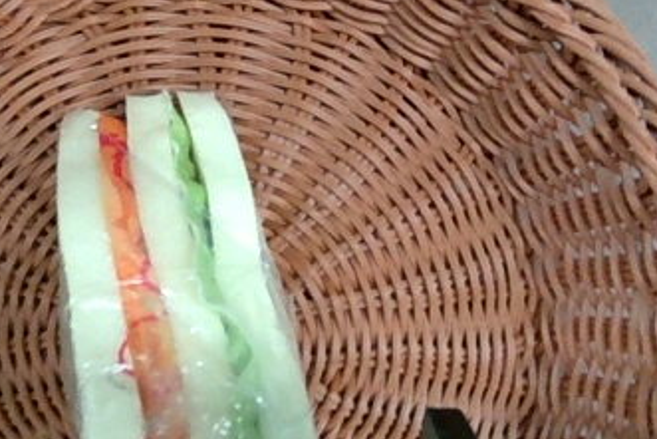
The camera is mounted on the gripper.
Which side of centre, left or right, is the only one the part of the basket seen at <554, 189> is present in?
right
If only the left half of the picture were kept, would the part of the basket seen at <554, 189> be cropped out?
yes
